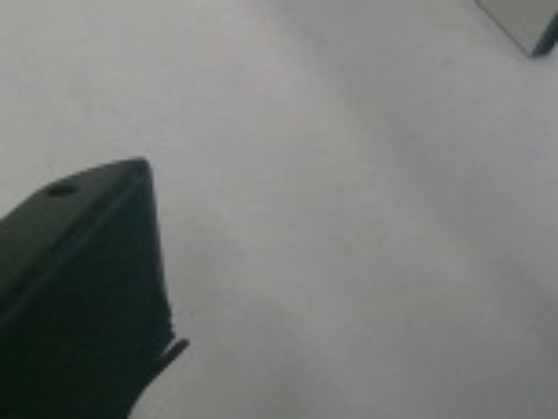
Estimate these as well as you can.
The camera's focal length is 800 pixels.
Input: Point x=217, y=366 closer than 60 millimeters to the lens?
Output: No
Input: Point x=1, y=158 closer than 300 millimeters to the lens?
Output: Yes
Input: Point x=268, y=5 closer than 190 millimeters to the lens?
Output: Yes
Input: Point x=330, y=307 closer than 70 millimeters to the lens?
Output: No
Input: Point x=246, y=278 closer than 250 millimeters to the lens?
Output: Yes
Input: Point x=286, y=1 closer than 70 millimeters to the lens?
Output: No
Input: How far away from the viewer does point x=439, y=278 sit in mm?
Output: Around 123 millimeters.
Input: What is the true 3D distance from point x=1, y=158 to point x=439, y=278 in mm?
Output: I get 70 millimeters.
